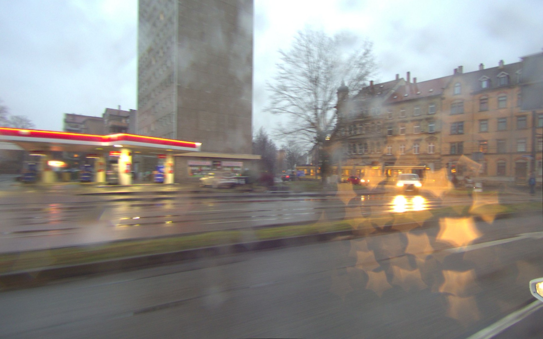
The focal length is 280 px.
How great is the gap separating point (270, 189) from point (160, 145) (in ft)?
39.1

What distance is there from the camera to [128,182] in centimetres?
2720

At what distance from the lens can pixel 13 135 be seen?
70.0 feet

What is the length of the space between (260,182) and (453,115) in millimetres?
42334

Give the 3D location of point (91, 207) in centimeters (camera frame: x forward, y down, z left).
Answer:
(3105, 387, 2034)

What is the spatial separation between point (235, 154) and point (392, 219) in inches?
1488

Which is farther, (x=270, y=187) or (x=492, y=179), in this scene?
(x=492, y=179)

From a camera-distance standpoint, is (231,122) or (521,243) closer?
(521,243)

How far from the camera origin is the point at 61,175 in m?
35.6

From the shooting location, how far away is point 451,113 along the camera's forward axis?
162ft

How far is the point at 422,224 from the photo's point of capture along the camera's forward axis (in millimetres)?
7703

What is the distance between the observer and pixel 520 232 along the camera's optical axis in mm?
6864

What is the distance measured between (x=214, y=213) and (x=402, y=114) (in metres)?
55.0

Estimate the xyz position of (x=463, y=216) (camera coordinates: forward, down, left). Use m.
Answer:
(8.78, 1.36, -5.98)

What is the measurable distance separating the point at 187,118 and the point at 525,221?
124 ft

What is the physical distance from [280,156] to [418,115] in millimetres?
41667

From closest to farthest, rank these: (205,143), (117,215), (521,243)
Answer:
(521,243) → (117,215) → (205,143)

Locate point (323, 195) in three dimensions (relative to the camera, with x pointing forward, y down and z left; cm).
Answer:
(2799, 231, -502)

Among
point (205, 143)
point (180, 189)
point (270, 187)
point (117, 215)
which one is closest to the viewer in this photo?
point (117, 215)

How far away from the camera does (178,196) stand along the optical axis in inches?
733

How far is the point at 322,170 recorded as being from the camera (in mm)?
28020

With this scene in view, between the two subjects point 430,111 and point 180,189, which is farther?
point 430,111

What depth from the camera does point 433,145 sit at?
169 ft
